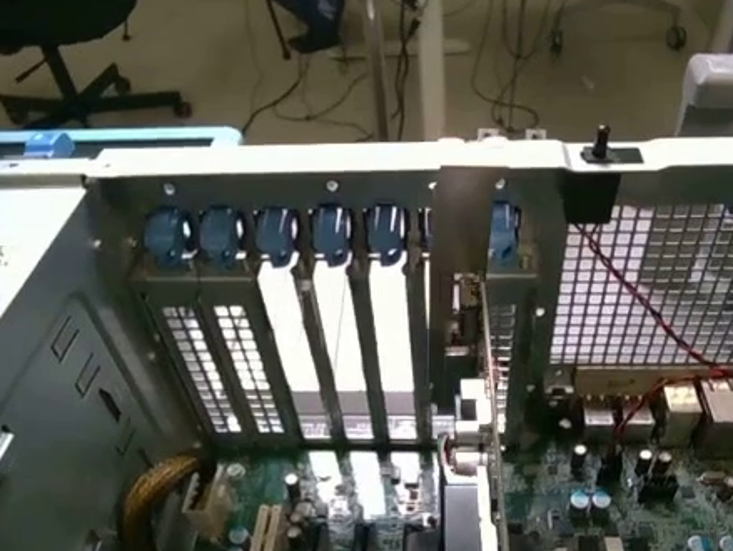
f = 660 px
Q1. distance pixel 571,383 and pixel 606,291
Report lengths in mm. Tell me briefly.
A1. The Euclidean distance from pixel 571,383 to pixel 606,291 measures 56 millimeters.

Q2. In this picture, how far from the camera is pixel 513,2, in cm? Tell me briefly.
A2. From the lens, pixel 513,2 is about 299.2 centimeters away.

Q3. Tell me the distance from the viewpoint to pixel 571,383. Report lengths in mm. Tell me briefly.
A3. From the viewpoint of this photo, pixel 571,383 is 294 millimeters away.

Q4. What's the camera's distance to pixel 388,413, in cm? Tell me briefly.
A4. In this image, the depth of pixel 388,413 is roughly 29.6 centimeters.

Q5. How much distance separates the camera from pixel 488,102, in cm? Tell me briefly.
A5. From the lens, pixel 488,102 is about 232.5 centimeters away.

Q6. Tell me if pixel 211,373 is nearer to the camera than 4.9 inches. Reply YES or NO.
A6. NO

